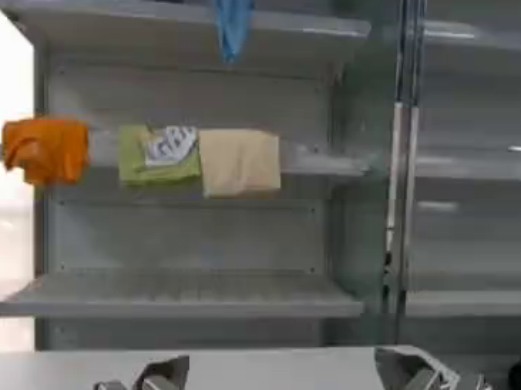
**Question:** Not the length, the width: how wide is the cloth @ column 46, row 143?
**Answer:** About 0.184 metres.

